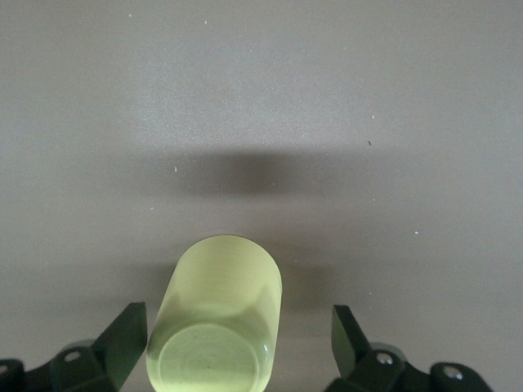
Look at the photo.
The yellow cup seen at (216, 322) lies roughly 4 centimeters from the fingertips.
